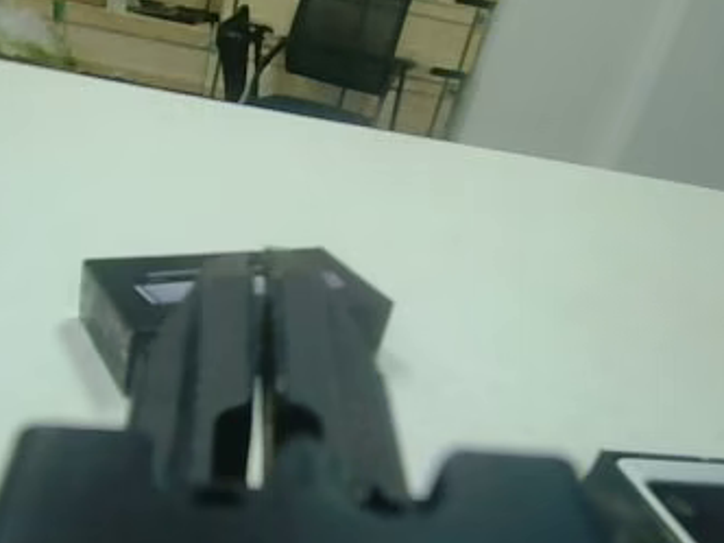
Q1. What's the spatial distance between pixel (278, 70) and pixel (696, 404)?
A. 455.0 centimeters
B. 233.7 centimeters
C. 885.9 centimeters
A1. B.

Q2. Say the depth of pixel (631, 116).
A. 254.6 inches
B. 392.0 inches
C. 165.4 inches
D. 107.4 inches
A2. D.

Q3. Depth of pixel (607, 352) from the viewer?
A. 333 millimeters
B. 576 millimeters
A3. A.

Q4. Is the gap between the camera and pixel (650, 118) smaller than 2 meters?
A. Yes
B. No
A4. B.

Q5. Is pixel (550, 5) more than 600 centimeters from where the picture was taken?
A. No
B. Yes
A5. A.

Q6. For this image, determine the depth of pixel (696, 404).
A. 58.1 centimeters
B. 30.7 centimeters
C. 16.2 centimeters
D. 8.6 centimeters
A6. B.

